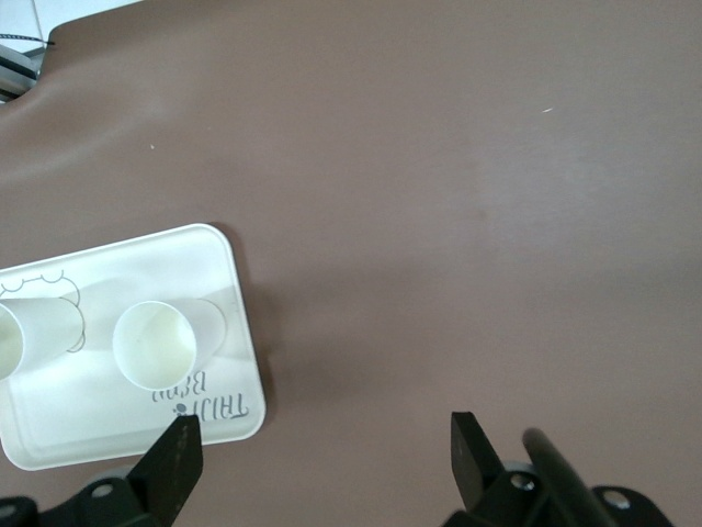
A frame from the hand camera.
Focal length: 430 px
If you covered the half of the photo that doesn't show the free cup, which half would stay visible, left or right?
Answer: Left
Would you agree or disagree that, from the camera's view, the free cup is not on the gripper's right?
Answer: Agree
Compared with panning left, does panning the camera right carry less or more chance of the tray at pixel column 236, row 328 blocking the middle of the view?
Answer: Less
